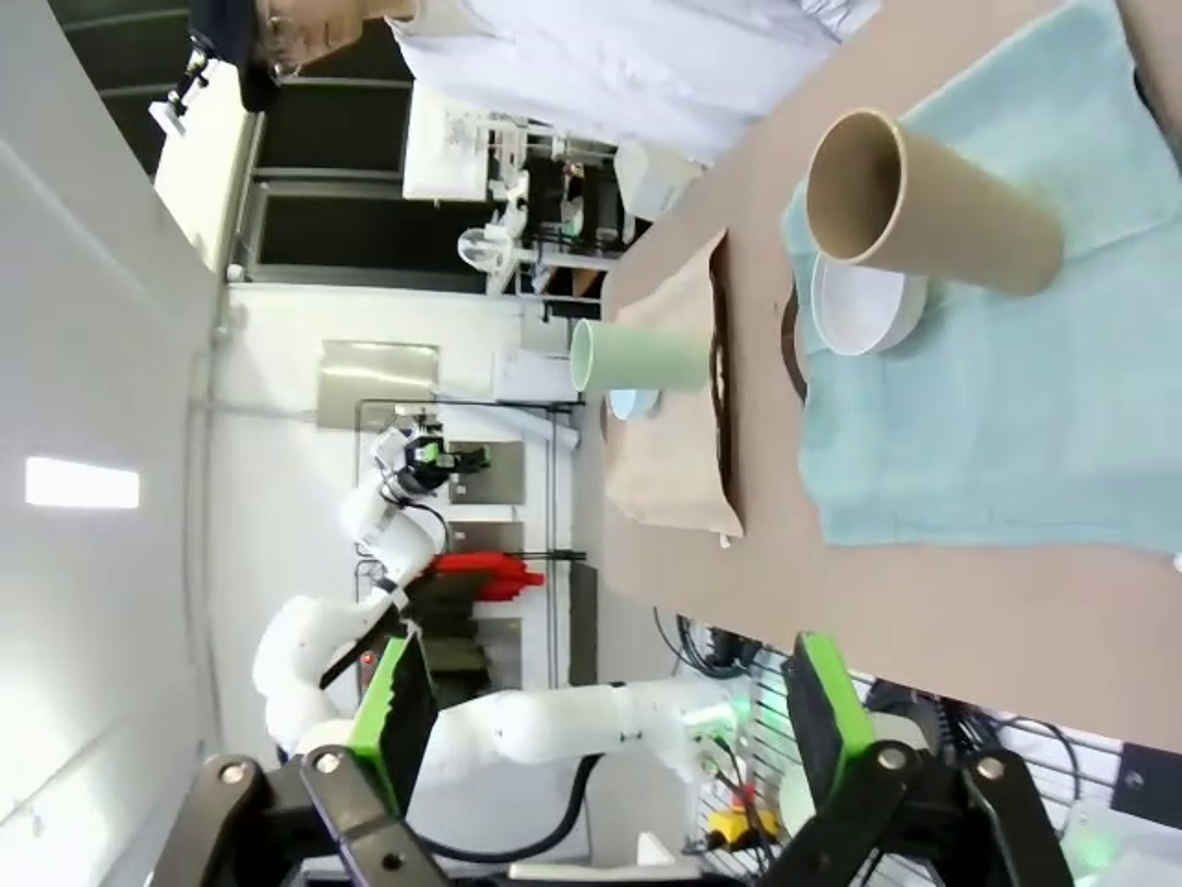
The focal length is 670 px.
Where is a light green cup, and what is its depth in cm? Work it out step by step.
Pixel: (614, 355)
Opposite edges: (639, 328), (639, 388)
Span in the image = 388 - 328 = 60 px
Actual span ≈ 7.4 cm
Depth = focal length × actual span / span in the image = 670 × 7.4 / 60 = 82.6 cm
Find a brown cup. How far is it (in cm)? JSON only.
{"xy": [929, 220], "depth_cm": 29.1}
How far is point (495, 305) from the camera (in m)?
4.277
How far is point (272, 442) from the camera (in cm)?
380.4
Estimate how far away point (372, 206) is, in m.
4.002
